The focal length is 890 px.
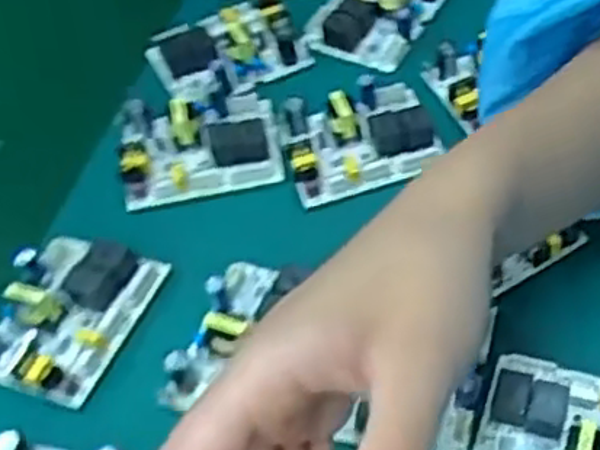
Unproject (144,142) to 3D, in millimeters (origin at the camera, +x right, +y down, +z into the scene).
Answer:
(-82, -43, 499)

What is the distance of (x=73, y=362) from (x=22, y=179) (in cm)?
85.7

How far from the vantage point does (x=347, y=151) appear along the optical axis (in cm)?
48.3

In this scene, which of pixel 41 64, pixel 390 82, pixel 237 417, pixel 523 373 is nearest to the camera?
pixel 237 417

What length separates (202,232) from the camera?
470mm

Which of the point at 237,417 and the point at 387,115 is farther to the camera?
the point at 387,115

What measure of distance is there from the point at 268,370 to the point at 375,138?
24.1 centimetres

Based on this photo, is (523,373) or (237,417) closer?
(237,417)

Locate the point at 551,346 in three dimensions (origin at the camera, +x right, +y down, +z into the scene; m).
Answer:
(0.114, 0.055, 0.391)

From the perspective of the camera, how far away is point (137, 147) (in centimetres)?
49.2

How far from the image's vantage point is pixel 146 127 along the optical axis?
0.515 m

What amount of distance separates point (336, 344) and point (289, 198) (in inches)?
8.70

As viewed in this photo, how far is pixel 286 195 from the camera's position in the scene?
47.7 centimetres

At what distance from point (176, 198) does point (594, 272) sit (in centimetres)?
22.0

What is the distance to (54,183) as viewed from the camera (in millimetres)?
1238

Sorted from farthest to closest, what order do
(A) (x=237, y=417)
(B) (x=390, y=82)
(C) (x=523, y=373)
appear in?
(B) (x=390, y=82)
(C) (x=523, y=373)
(A) (x=237, y=417)

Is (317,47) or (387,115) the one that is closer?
(387,115)

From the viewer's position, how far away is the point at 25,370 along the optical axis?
0.412 meters

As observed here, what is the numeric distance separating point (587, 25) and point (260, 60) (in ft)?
0.691

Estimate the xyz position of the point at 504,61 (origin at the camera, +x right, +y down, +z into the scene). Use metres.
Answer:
(0.093, -0.074, 0.399)

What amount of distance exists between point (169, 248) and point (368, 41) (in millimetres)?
183

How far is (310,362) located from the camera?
260 mm

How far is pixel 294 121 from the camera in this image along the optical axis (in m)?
0.498
